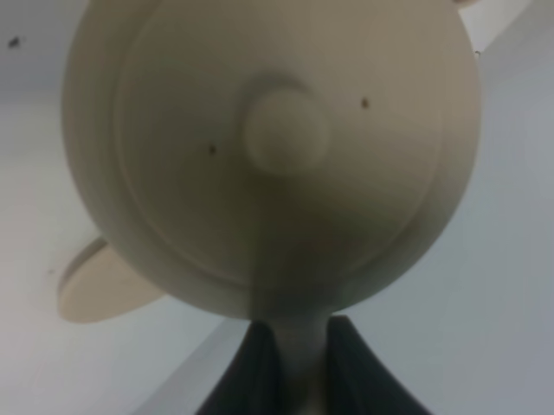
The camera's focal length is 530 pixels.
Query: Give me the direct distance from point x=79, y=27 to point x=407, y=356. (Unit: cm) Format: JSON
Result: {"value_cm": 45.3}
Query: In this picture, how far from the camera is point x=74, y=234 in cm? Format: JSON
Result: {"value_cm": 28.2}
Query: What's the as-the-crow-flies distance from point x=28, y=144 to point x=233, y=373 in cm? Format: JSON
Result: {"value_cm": 15.9}
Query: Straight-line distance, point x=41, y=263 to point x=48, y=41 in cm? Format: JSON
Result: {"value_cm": 14.4}
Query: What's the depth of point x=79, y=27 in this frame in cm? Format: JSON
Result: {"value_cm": 17.7}
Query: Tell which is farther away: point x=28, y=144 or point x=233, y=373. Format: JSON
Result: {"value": "point x=28, y=144"}
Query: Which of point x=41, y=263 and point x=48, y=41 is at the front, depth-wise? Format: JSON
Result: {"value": "point x=48, y=41"}
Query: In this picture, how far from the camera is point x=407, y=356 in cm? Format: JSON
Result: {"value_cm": 52.9}
